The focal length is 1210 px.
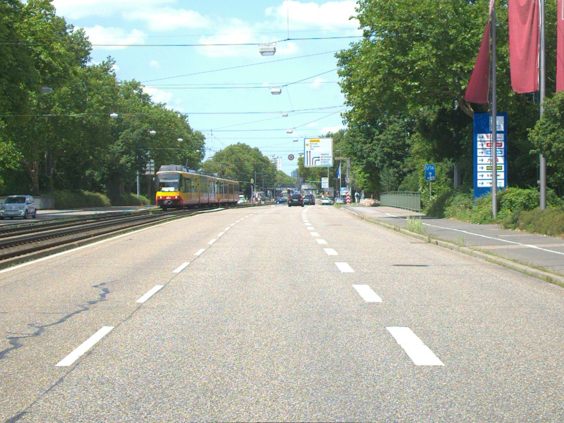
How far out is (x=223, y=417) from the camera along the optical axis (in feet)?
26.1

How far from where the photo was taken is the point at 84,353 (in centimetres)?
1108

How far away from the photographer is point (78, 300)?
1625cm

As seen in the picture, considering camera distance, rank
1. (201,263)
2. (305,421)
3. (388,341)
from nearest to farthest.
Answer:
(305,421) < (388,341) < (201,263)

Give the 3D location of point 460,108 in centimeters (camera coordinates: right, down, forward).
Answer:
(945, -546, 6408)

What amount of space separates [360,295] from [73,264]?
8599mm

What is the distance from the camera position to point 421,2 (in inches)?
2286

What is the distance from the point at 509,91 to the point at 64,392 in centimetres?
4759

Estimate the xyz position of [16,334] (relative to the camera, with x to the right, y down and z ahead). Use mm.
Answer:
(-2754, 1264, 12525)

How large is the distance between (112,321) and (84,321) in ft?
1.05

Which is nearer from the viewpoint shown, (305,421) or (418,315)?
(305,421)

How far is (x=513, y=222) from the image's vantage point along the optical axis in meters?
40.1

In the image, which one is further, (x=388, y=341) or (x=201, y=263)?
(x=201, y=263)

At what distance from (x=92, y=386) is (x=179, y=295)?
7840mm

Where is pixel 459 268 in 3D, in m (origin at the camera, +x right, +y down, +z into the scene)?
(3.42, 1.08, 23.22)

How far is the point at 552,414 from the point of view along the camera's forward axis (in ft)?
26.8

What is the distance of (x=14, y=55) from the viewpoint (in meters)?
68.6

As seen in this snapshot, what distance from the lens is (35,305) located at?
50.5 feet

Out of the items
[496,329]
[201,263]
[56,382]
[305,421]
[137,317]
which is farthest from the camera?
[201,263]

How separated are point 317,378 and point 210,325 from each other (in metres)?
3.79

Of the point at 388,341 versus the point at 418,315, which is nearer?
the point at 388,341

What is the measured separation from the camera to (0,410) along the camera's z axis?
27.0ft

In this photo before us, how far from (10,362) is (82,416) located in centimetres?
260
